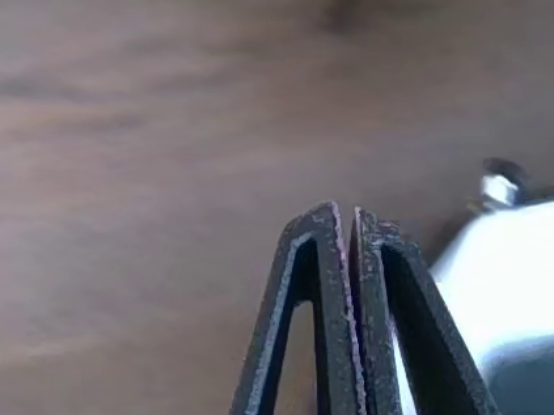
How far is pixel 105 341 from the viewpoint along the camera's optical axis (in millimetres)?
820

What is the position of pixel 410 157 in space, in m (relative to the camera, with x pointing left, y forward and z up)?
(-0.130, 0.835, 0.047)

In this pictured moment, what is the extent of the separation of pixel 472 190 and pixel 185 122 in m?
0.290

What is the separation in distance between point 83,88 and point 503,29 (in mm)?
411

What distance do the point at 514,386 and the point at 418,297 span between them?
0.506 meters

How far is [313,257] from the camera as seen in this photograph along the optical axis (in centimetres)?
11.2

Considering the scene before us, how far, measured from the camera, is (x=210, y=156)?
829 millimetres

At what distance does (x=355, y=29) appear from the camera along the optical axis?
0.835 metres

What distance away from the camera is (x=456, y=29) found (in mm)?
838

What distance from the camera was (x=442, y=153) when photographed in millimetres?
837

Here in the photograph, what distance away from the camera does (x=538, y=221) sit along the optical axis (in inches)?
22.75

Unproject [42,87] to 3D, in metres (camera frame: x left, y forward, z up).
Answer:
(0.224, 0.817, 0.114)

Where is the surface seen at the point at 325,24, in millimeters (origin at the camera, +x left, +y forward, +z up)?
(-46, 836, 176)

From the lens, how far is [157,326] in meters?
0.824

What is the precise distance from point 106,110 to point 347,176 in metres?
0.241

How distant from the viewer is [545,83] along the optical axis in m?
0.842
